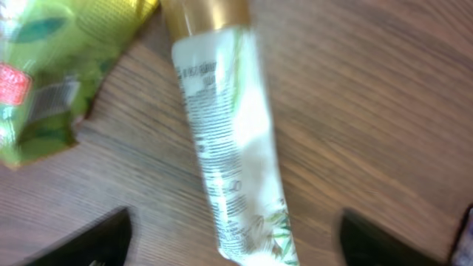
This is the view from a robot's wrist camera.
- After turning the printed photo 360 degrees, which side of the tube at (216, 60) is the packet at (66, 37) on, left or right?
- Left.
- Tapping the tube at (216, 60) on its left side as the camera sees it: will that move the tube at (216, 60) away from the packet at (66, 37)?
- Yes.
